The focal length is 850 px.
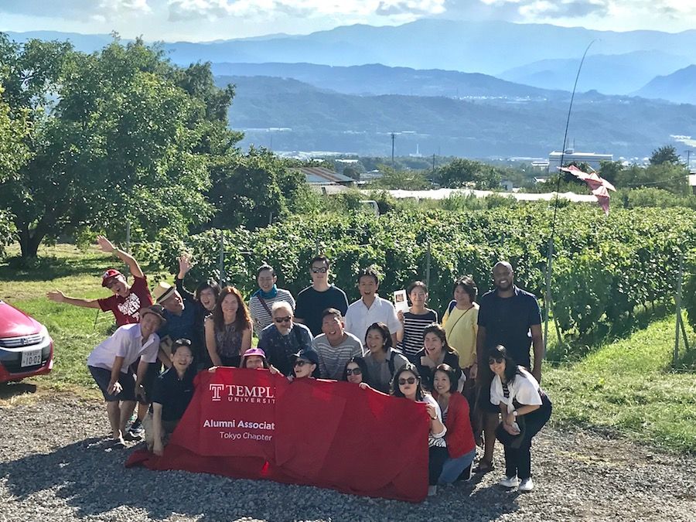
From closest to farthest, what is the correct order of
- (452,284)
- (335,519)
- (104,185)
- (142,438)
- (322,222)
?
1. (335,519)
2. (142,438)
3. (452,284)
4. (322,222)
5. (104,185)

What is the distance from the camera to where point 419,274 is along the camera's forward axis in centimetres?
1490

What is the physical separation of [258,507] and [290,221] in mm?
15851

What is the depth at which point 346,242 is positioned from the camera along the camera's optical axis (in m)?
16.8

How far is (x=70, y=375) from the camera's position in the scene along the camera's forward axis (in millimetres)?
10180

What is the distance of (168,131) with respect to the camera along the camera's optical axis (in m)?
27.3

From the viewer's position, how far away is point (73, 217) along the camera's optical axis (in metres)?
28.0

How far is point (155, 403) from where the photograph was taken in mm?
7066

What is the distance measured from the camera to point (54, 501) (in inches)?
249

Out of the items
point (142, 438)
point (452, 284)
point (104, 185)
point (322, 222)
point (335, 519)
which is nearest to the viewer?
point (335, 519)

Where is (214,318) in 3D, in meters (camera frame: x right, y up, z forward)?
(-1.15, -0.49, 7.35)

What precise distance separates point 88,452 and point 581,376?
20.1 ft

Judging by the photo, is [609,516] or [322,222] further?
[322,222]

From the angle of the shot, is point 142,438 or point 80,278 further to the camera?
point 80,278

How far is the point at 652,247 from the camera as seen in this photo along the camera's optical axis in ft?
58.1

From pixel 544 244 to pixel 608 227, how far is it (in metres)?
4.78

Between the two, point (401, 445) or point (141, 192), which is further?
point (141, 192)

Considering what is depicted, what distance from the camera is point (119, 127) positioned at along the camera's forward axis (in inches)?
1054

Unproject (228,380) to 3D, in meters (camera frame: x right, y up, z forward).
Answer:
(-0.99, -1.00, 7.06)

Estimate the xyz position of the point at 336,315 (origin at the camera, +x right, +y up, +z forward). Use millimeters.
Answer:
(-92, -451, 6988)

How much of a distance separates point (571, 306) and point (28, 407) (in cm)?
889

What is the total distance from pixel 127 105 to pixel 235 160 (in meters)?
14.3

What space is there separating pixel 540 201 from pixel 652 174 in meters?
34.8
